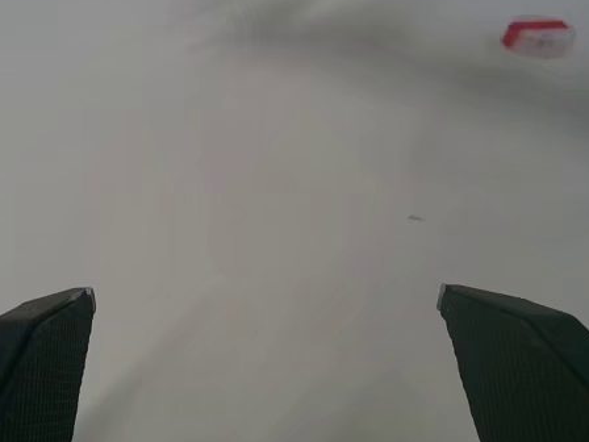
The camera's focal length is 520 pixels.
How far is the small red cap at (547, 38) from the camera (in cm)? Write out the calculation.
Real size: about 4.2 cm
Edges: (503, 33), (572, 41)
Size in the image = sqrt((572 - 503)^2 + (41 - 33)^2) = 69 px
Depth = focal length * real size / size in the image = 520 * 4.2 / 69 = 31.7 cm
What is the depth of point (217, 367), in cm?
15.9
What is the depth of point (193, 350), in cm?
16.5
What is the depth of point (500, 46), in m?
0.33
